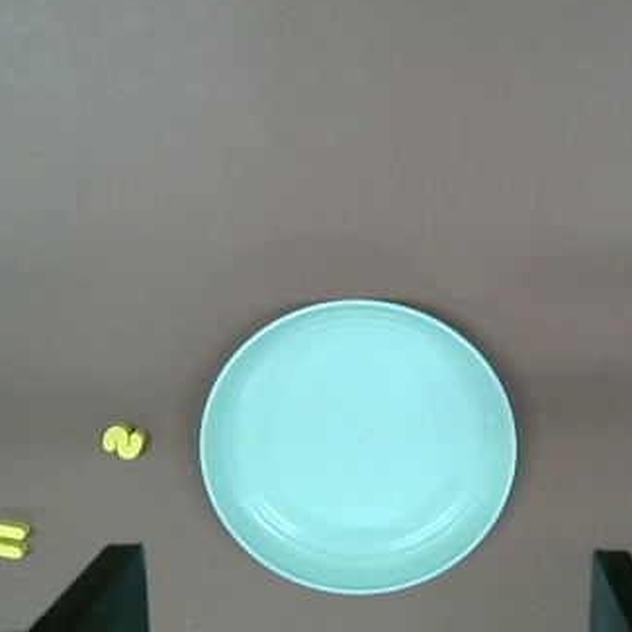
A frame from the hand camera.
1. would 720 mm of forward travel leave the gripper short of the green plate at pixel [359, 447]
No.
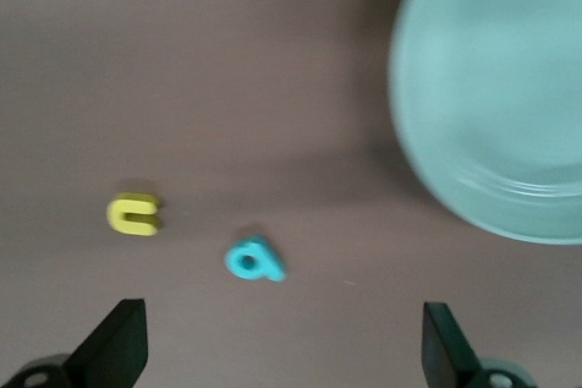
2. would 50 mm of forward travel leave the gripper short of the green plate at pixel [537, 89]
Yes.
